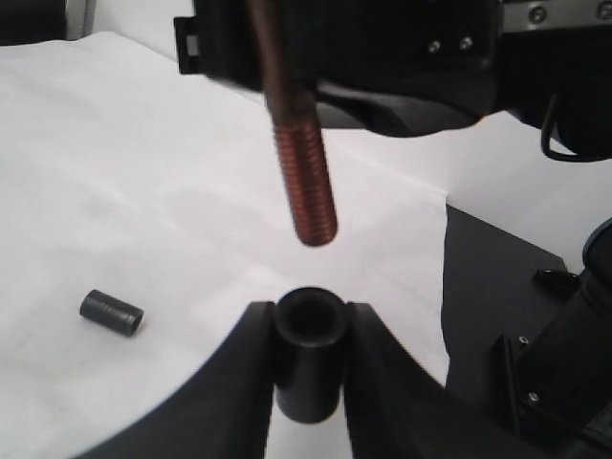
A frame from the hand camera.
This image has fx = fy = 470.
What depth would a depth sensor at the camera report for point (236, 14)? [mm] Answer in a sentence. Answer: The distance between the lens and point (236, 14) is 91 millimetres.
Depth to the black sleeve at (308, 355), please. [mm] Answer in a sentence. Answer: Relative to the camera, the black sleeve at (308, 355) sits at a depth of 101 millimetres.
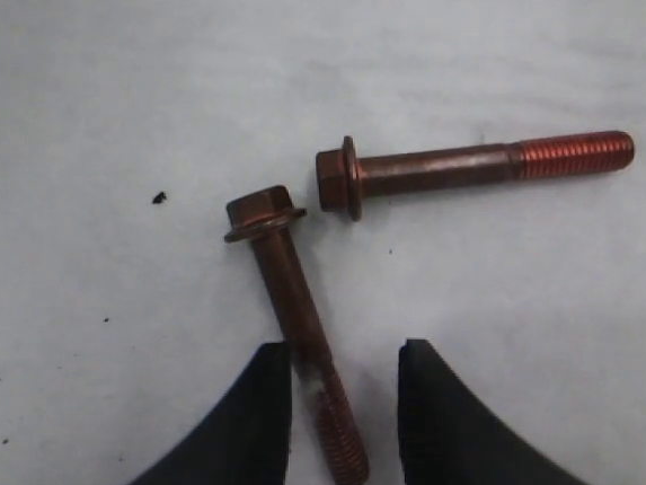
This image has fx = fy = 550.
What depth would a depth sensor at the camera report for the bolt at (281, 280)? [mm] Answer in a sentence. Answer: The distance between the lens and the bolt at (281, 280) is 136 millimetres.
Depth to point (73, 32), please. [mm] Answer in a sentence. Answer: Relative to the camera, point (73, 32) sits at a depth of 149 millimetres.
